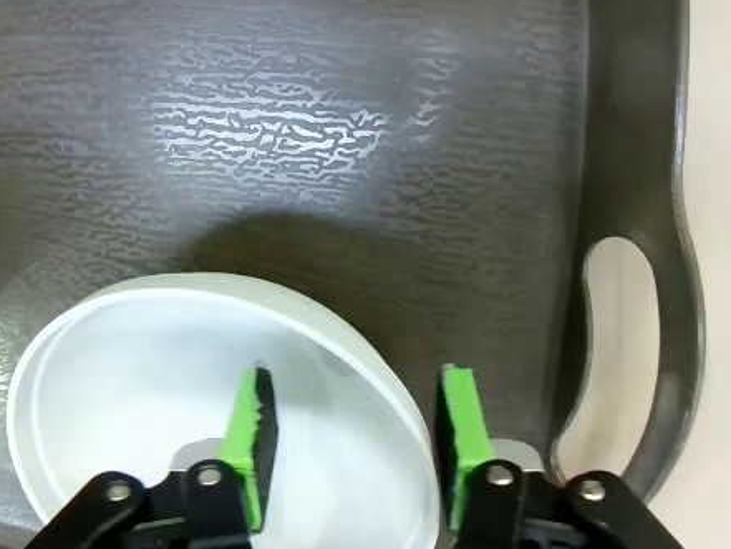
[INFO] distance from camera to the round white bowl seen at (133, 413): 17.0 centimeters
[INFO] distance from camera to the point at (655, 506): 20.3 centimeters
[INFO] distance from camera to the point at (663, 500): 20.2 centimeters
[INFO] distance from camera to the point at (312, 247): 17.2 centimeters
